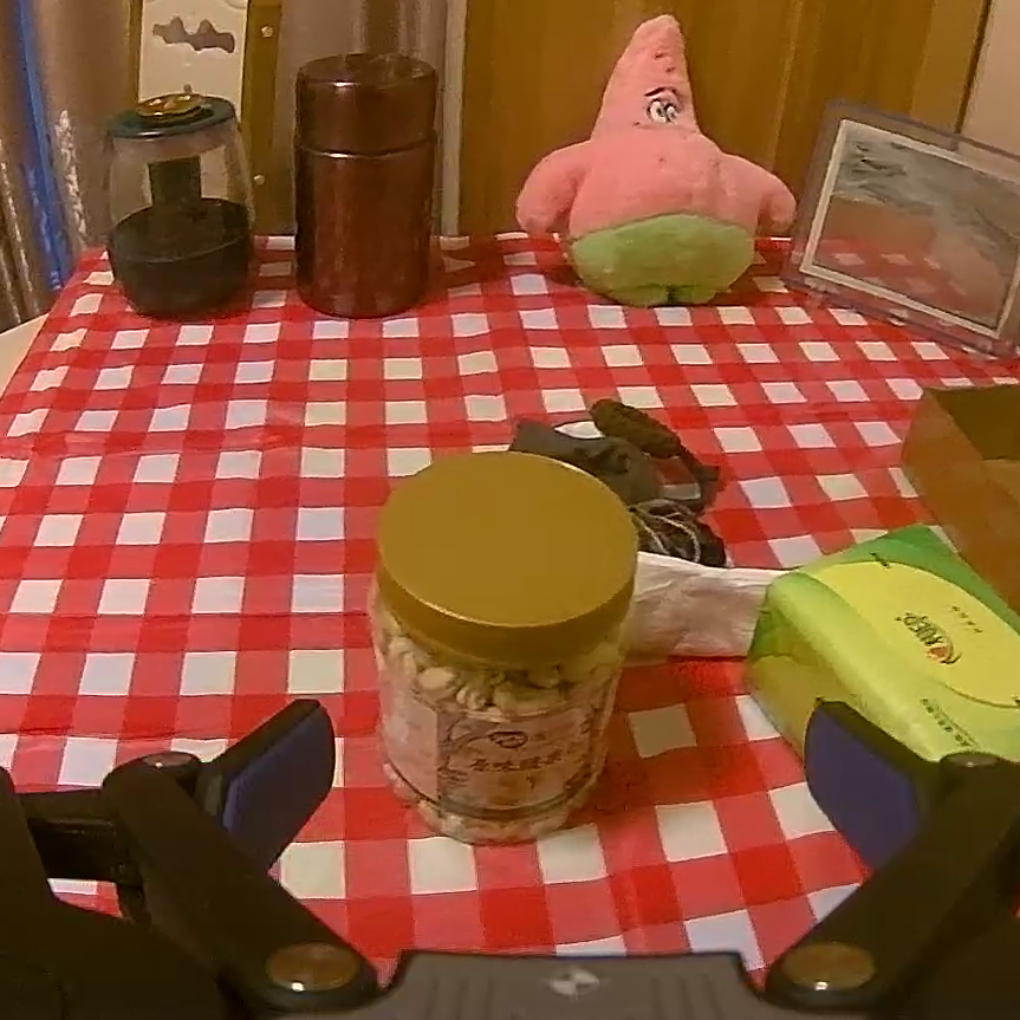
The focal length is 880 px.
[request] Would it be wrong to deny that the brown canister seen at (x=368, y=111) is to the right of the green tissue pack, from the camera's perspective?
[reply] No.
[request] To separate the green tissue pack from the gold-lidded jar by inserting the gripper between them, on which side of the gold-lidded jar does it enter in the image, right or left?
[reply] Right.
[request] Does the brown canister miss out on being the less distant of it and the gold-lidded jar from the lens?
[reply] Yes.
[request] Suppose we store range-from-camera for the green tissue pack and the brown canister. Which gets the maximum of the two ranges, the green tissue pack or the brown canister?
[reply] The brown canister.
